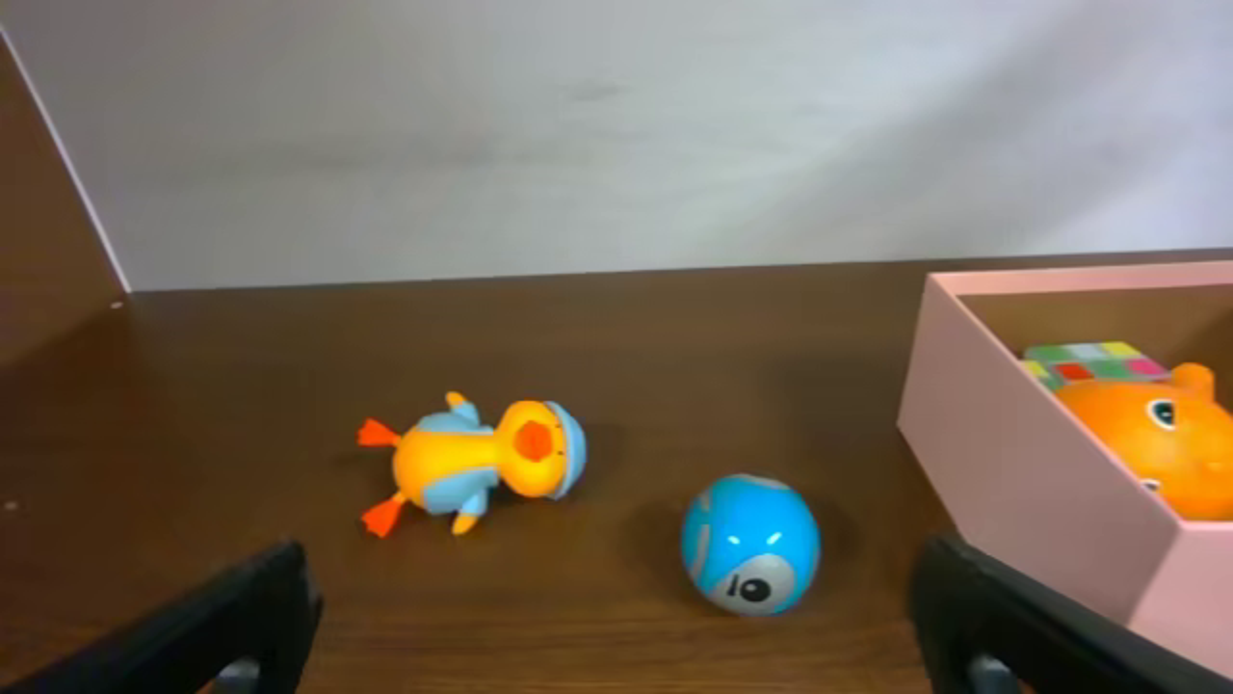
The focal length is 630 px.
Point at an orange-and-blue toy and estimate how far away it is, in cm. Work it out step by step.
Position in the image: (459, 455)
Endpoints: (393, 466), (583, 457)
Span in pixels = √((583 - 393)² + (466 - 457)²) = 190 px
True span ≈ 10.0 cm
Distance = focal length × true span / span in pixels = 630 × 10.0 / 190 = 33.2 cm
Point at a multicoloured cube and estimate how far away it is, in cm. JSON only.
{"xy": [1064, 365], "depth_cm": 33.1}
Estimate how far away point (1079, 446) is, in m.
0.218
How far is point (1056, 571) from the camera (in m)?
0.230
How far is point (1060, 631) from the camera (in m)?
0.065
